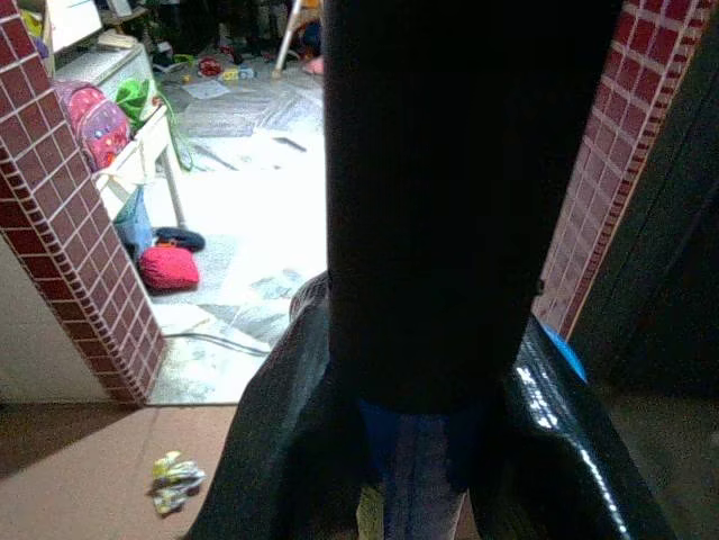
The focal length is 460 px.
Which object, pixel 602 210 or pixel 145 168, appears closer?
pixel 602 210

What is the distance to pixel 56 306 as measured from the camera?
0.79m

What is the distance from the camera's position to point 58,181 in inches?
28.38

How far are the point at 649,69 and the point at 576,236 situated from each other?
0.968 ft

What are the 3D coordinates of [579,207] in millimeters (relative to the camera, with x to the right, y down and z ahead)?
(392, -97, 816)

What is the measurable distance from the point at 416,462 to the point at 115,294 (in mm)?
947

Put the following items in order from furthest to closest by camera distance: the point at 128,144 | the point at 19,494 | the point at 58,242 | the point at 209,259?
the point at 209,259 > the point at 128,144 > the point at 19,494 > the point at 58,242

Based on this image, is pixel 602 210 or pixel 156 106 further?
pixel 156 106

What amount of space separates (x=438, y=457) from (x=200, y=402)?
1.03 m

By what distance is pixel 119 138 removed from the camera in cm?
101.0

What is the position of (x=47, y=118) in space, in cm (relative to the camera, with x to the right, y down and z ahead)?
(-47.4, -21.8, 69.9)

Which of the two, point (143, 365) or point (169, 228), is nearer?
point (143, 365)

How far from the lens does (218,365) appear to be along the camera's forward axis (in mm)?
1059

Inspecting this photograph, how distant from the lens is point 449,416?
0.06 metres

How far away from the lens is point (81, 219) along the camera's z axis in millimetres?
779

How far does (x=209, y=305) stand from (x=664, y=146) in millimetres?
1030

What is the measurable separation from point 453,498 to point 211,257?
1361 mm

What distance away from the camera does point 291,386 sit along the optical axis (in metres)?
0.06

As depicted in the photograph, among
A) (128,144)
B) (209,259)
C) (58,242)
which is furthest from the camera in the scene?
(209,259)

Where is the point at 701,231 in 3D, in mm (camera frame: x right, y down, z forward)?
(540, -49, 723)

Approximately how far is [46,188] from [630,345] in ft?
3.49

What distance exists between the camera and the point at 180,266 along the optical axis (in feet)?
4.07

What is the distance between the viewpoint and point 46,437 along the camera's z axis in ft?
3.05
